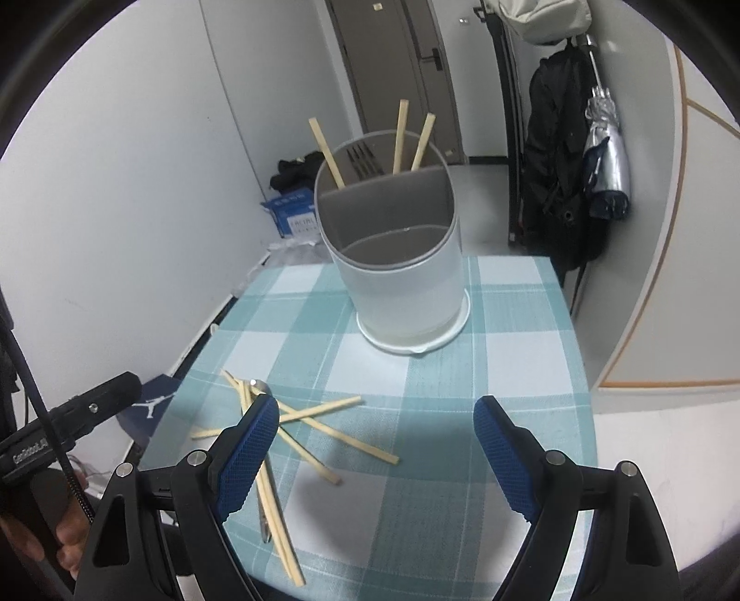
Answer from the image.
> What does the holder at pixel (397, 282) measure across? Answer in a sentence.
Side to side, the width of the holder at pixel (397, 282) is about 9cm.
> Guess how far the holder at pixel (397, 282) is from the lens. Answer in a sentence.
The holder at pixel (397, 282) lies at roughly 20cm from the camera.
